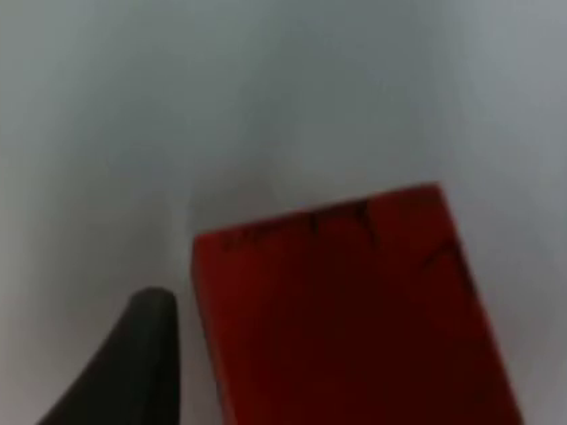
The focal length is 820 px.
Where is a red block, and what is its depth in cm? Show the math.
Pixel: (351, 311)
Endpoints: (213, 362), (480, 302)
Apparent size = sqrt((480 - 213)**2 + (362 - 302)**2) = 274 px
True size ~ 4.9 cm
Depth = focal length * true size / apparent size = 820 * 4.9 / 274 = 14.7 cm
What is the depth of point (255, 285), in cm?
14.8
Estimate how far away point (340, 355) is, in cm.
14.2
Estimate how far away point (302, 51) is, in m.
0.22
